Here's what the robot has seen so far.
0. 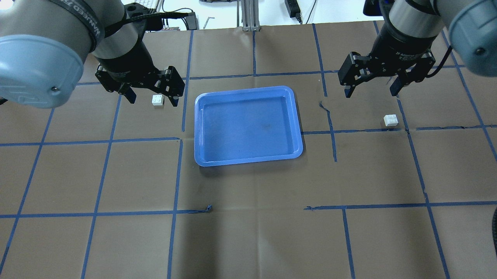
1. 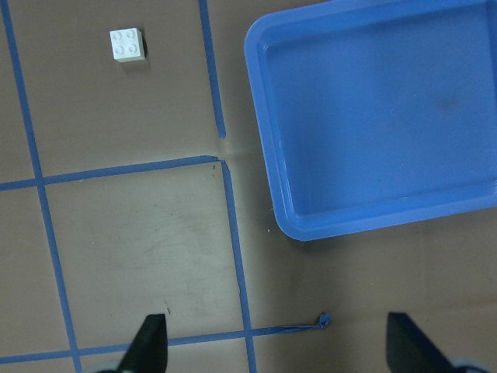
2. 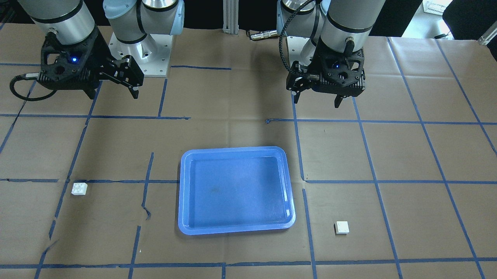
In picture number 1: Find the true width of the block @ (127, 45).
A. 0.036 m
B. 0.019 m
A
